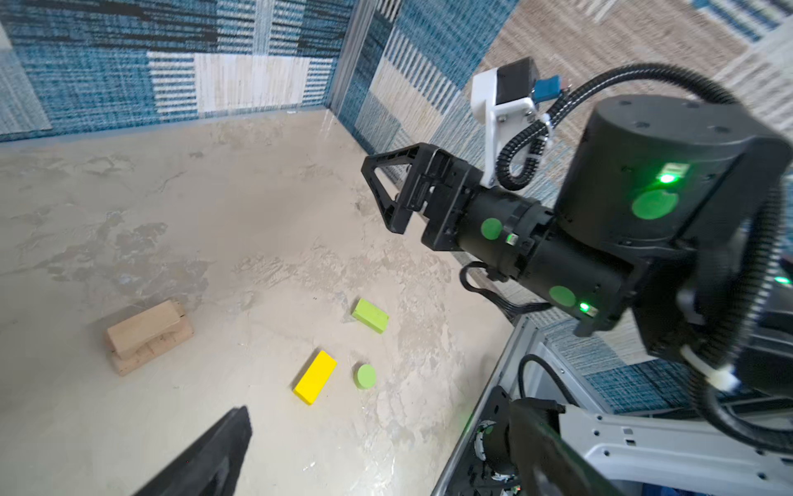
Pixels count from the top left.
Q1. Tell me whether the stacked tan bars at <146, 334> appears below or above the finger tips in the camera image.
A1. above

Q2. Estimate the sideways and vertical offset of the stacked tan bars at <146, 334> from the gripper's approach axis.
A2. 255 mm to the left; 137 mm down

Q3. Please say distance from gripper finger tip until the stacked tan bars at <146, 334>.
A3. 337 mm

